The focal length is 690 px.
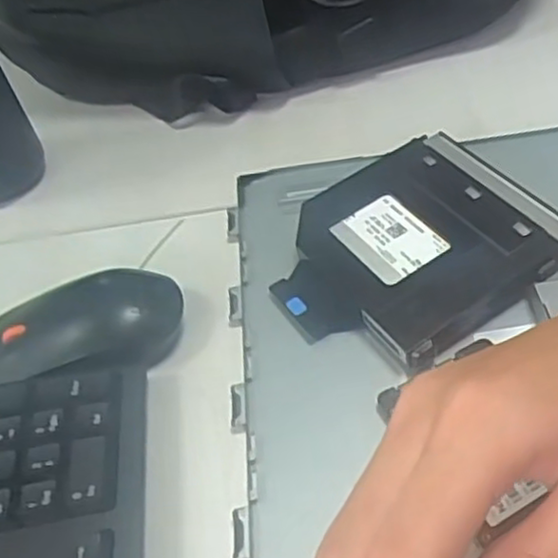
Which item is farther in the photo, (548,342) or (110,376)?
(110,376)

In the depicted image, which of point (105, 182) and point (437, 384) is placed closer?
point (437, 384)

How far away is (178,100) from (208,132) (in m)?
0.032

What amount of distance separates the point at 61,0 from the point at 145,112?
8.8 centimetres

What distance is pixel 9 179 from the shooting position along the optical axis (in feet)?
1.644

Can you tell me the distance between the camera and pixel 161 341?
15.02 inches

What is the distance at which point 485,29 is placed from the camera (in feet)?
1.855

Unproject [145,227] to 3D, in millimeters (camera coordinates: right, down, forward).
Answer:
(-81, -32, 476)

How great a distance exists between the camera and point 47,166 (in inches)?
20.42

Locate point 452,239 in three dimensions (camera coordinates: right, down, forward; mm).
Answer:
(101, -23, 387)

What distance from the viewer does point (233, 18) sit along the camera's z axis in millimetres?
517

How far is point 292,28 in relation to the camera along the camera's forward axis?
519 mm

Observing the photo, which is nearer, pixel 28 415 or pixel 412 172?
pixel 28 415

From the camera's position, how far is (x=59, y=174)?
51.5 centimetres

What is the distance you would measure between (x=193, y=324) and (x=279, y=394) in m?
0.070

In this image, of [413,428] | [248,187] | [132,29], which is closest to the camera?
[413,428]

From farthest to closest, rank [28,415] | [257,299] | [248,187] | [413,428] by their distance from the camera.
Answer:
1. [248,187]
2. [257,299]
3. [28,415]
4. [413,428]

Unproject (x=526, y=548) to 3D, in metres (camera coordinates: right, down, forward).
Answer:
(0.064, 0.070, 0.166)

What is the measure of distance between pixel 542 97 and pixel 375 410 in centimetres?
34.8

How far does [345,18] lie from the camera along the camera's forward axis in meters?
0.514

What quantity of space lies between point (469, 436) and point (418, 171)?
0.289m

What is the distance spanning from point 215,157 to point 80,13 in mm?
131

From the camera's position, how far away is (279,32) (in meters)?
0.521
